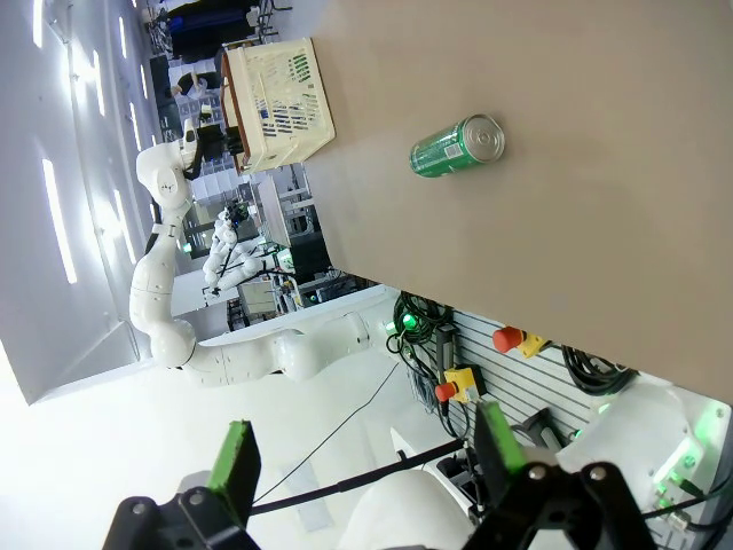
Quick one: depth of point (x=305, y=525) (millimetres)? Somewhere near 1825 millimetres.
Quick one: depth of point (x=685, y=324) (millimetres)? Somewhere near 258 millimetres.
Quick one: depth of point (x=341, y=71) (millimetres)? Somewhere near 737 millimetres.
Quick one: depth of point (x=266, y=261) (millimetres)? Somewhere near 3095 millimetres.
